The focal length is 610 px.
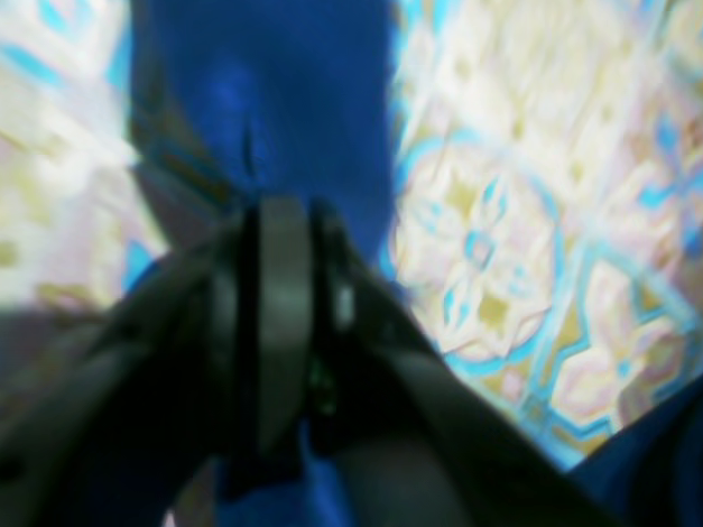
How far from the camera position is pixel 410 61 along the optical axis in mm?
233

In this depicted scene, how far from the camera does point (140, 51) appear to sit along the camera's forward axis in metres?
0.178

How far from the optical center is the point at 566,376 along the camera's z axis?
10.12 inches

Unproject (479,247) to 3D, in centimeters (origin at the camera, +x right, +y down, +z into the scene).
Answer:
(4.7, -0.6, 24.1)

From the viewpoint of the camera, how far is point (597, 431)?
10.33 inches

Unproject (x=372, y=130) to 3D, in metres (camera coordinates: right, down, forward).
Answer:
(0.007, -0.047, 0.220)

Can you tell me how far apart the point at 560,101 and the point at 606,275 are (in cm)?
7.6

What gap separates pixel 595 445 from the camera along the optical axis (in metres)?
0.260

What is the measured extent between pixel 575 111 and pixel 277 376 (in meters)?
0.223

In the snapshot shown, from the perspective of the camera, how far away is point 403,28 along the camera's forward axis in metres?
0.232

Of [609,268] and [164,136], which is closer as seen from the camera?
[164,136]

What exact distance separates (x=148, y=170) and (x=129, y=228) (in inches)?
0.72

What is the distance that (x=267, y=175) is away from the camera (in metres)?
0.196

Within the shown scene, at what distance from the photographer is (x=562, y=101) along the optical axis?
0.273 metres

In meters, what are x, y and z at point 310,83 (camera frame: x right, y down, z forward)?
(-0.015, -0.061, 0.209)

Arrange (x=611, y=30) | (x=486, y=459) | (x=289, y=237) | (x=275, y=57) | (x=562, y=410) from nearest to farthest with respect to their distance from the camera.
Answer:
(x=486, y=459) → (x=289, y=237) → (x=275, y=57) → (x=562, y=410) → (x=611, y=30)

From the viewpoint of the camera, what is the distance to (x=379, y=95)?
223 mm

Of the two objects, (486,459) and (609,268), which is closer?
(486,459)

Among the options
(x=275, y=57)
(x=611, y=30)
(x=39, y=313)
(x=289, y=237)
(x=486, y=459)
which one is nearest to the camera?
(x=486, y=459)

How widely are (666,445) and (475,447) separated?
9.62 inches

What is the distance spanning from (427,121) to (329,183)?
0.051m

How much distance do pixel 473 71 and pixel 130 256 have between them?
0.154 m

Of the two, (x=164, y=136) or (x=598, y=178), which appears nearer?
(x=164, y=136)
